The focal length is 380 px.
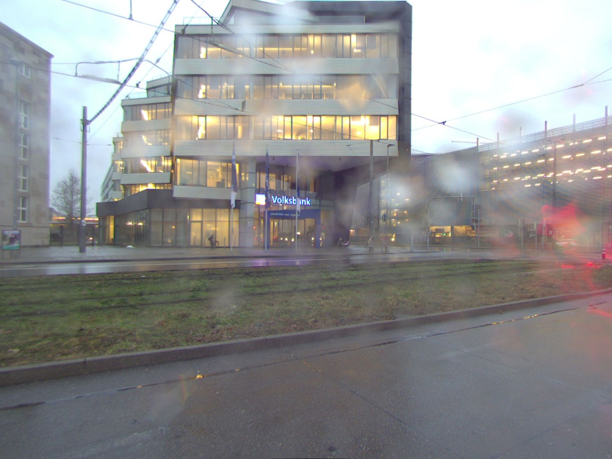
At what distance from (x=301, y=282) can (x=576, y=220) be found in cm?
8466

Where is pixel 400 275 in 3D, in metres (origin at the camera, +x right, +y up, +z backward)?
(3.03, -1.43, -12.02)

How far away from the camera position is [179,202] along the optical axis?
1495 inches

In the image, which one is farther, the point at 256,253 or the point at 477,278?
the point at 256,253

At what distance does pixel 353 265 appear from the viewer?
53.8 ft

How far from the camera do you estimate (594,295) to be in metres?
9.14

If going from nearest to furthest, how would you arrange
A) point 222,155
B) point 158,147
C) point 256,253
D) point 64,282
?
point 64,282 → point 256,253 → point 222,155 → point 158,147

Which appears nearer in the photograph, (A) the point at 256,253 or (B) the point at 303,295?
(B) the point at 303,295

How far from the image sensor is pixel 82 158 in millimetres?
24126

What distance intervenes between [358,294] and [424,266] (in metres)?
8.53

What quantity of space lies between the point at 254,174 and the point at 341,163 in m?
9.95

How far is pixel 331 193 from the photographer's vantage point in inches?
1739

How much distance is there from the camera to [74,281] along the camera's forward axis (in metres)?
10.1

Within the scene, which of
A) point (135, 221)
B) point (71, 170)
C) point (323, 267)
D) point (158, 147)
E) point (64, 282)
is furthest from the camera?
point (71, 170)

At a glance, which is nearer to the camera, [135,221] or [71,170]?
[135,221]

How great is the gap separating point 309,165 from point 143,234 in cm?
1866

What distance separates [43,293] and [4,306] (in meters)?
1.58

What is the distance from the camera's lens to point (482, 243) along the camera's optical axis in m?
51.8

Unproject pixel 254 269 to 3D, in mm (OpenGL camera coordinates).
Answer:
(-1965, -1464, -14324)

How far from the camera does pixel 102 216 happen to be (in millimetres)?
53774

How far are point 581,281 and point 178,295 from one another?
11496 millimetres

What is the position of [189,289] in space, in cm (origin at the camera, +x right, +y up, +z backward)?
(-275, -136, -896)

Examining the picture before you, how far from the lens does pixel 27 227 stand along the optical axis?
97.9ft
